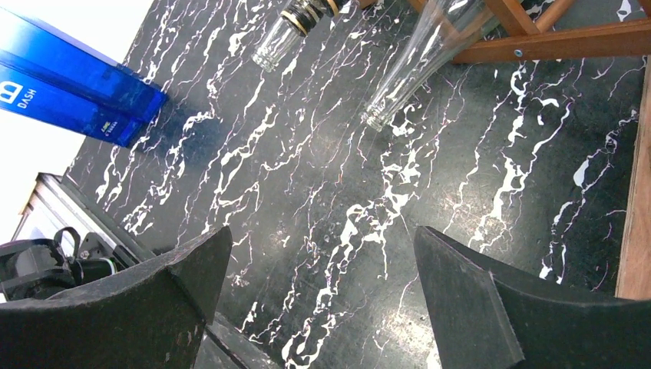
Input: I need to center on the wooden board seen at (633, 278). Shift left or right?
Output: The answer is right.
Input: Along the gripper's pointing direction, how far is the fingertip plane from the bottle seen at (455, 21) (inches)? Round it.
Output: Roughly 9 in.
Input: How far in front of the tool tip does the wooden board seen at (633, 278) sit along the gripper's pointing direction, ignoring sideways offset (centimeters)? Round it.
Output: Still 3 cm.
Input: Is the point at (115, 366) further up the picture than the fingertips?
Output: No.
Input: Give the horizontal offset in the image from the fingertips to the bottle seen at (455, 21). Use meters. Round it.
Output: About 0.12 m right, I think.
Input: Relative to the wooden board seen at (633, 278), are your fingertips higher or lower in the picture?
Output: The fingertips are higher in the picture.
